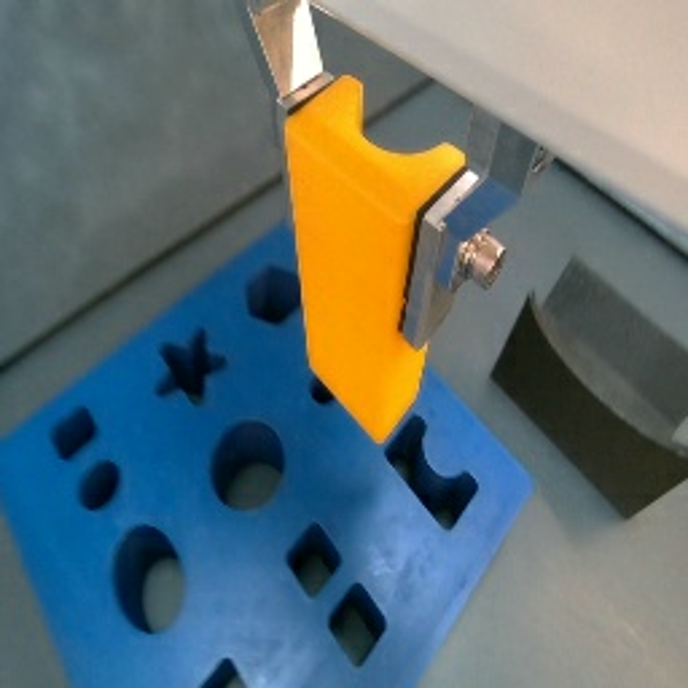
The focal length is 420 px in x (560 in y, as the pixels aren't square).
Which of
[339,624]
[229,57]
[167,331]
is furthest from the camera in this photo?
[229,57]

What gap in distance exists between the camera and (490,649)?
0.249 metres

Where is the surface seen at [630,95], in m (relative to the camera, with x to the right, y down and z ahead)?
(0.041, -0.026, 0.058)

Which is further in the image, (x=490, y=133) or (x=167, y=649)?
(x=167, y=649)

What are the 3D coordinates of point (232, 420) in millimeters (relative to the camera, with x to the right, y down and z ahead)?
(-62, 33, 254)

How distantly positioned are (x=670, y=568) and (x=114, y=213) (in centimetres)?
45.4

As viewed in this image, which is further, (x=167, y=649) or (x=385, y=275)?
(x=167, y=649)

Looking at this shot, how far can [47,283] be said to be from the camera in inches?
12.82

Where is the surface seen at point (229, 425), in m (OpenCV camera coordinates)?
(-0.064, 0.036, 0.253)

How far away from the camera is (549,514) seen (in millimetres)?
287

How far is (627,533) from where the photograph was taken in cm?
28.4

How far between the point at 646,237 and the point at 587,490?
9.40 inches

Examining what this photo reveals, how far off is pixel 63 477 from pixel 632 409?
0.393m

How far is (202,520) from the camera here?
0.227 meters

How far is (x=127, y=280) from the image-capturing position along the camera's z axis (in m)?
0.359

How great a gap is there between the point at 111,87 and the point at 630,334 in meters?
0.440

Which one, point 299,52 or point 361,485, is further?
point 361,485

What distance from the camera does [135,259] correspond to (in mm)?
359

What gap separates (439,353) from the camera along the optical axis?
34.3 cm

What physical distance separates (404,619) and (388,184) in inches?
6.64

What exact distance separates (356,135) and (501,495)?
0.610 feet

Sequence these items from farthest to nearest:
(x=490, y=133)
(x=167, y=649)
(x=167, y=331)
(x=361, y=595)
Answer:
(x=167, y=331)
(x=361, y=595)
(x=167, y=649)
(x=490, y=133)

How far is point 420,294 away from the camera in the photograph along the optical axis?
11.8 centimetres
